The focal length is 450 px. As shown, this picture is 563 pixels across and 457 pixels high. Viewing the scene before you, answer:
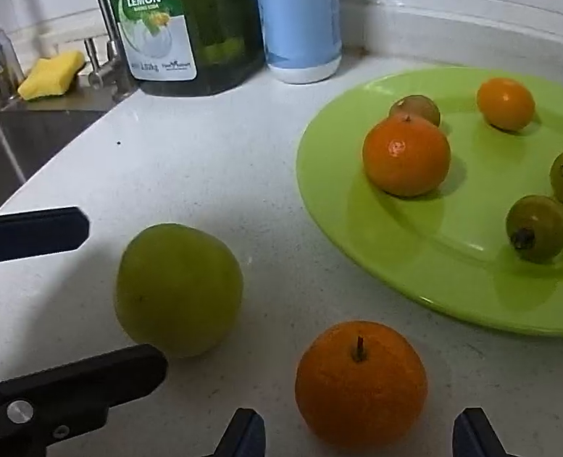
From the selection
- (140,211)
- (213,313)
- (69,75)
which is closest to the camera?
(213,313)

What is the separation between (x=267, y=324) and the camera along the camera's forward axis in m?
0.17

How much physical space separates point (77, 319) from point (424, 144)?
18.0 cm

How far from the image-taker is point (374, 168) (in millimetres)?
204

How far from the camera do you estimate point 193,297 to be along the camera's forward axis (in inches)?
5.74

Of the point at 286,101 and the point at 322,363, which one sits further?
the point at 286,101

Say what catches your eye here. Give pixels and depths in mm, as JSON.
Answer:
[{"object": "sponge", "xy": [48, 74], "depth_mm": 481}, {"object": "orange", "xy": [361, 384], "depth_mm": 115}, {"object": "countertop", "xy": [179, 147], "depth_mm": 292}]

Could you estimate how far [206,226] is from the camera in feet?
0.74

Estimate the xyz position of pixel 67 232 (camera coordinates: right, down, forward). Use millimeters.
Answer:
(-88, -1, 169)

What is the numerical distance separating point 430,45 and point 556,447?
31.4 centimetres

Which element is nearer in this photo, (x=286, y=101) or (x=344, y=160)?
(x=344, y=160)

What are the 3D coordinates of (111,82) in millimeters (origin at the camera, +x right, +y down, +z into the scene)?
(-168, -145, 400)

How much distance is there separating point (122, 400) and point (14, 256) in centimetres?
8.3

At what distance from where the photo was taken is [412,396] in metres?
0.12

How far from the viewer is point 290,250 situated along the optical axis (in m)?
0.20

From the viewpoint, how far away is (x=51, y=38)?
1.833 ft

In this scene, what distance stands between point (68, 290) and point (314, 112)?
19.0 cm

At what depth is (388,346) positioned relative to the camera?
0.400 feet
